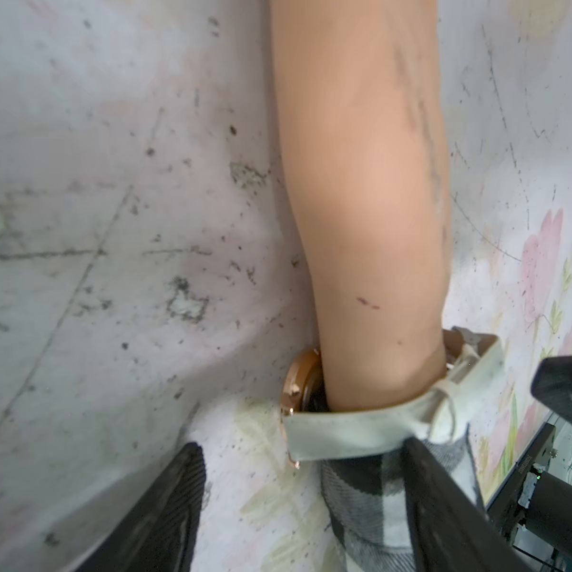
In the gripper's frame of reference, is the watch at 434,418 up or down from the jaws' axis, and how much? Answer: 0.6 in up
Test item: indicate whether the watch at 434,418 is located left or right of the gripper. Answer: Right
